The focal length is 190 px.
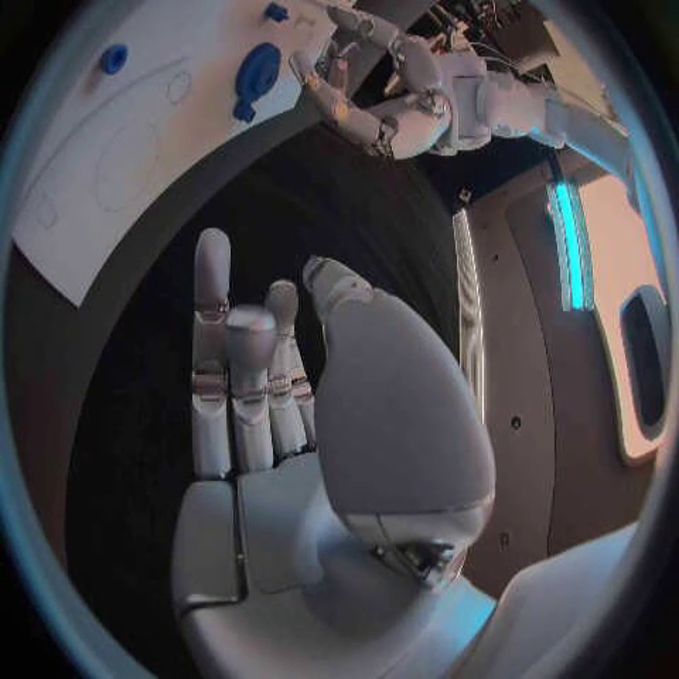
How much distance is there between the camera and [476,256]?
2.024m

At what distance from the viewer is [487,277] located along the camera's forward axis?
180.1cm

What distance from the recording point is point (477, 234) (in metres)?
2.093

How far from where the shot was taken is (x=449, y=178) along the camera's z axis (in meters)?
2.235

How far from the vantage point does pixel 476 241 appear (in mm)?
2088

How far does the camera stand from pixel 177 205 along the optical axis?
0.555 ft

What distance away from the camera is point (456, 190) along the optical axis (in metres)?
2.319

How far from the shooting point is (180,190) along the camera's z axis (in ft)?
0.514
